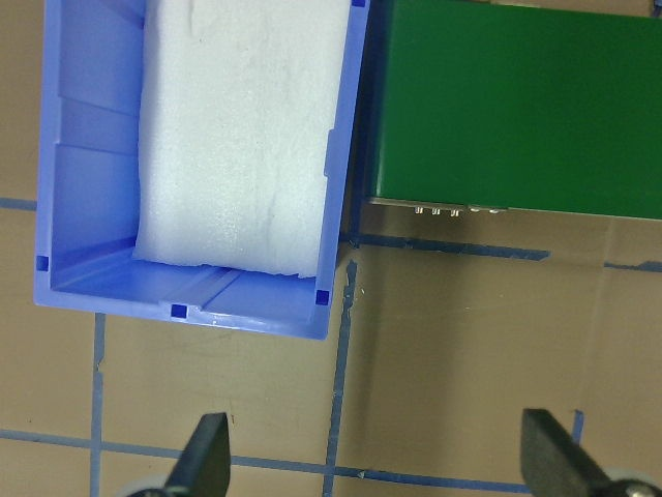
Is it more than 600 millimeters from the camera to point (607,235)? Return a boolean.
False

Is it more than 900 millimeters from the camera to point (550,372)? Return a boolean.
False

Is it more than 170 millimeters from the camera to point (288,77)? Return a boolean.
True

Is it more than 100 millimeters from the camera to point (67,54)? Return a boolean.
True

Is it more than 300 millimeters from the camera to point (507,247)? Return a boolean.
True

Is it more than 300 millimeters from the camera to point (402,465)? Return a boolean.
True

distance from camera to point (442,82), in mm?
359 millimeters from the camera.

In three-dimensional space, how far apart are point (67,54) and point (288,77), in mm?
I get 163 millimeters.

